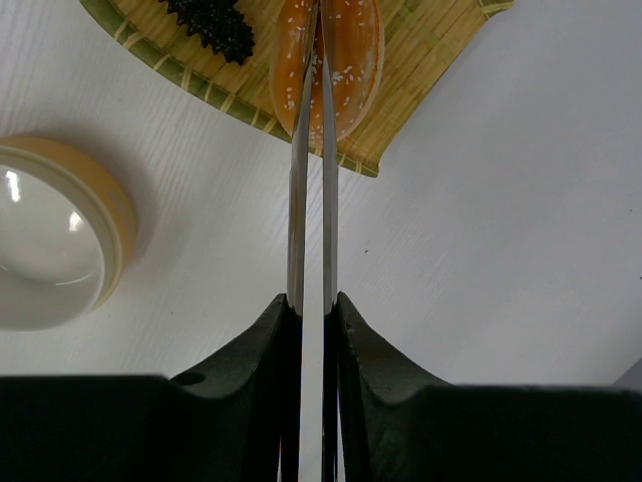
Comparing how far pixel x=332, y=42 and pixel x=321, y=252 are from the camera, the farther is pixel x=321, y=252.
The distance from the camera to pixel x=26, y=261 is 10.5 inches.
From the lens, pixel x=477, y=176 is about 11.5 inches away.
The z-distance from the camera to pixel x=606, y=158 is 11.7 inches.
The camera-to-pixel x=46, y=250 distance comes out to 10.5 inches.
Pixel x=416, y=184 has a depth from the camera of 11.4 inches.
